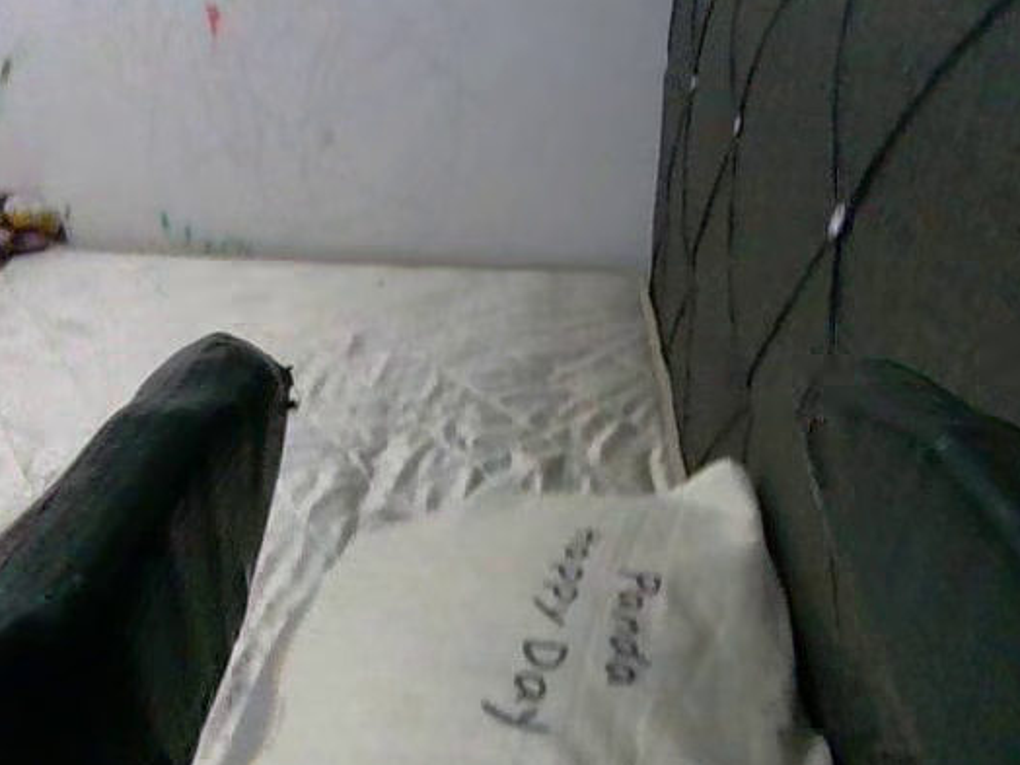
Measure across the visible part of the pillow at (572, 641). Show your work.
Actual span: about 26.2 cm
Edge pixels: (292, 643), (788, 641)
Span in pixels = sqrt((788 - 292)^2 + (643 - 641)^2) = 496 px
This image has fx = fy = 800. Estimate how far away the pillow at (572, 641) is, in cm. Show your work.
Depth = focal length * actual span / span in pixels = 800 * 26.2 / 496 = 42.3 cm
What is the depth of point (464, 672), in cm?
38.8
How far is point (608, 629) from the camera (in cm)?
41.6
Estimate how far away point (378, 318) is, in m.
1.130
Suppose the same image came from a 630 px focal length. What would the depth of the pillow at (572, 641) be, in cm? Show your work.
Depth = focal length * actual span / span in pixels = 630 * 26.2 / 496 = 33.3 cm
